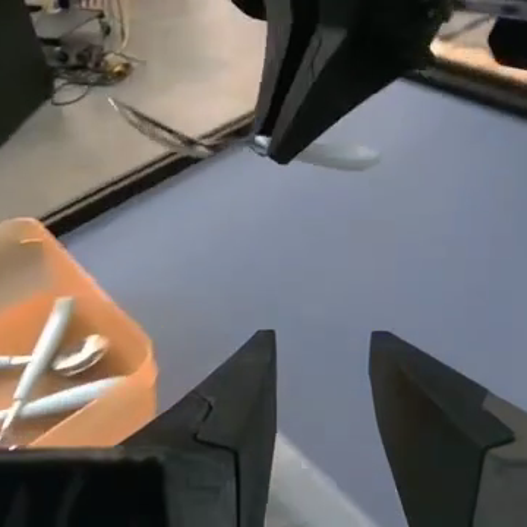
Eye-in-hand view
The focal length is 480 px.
### If I wanted my jaws lined up with the silver spoon at pixel (78, 357), how far would I slide sideways? Roughly is fine. Spell it out.
Sixteen centimetres left

### Camera frame question: should the TCP go up or down to point at the silver spoon at pixel (78, 357)?
Down

### The silver spoon at pixel (78, 357) — how far ahead of the fingertips along the approach axis? Roughly is fine. Spell it out.
Twenty centimetres

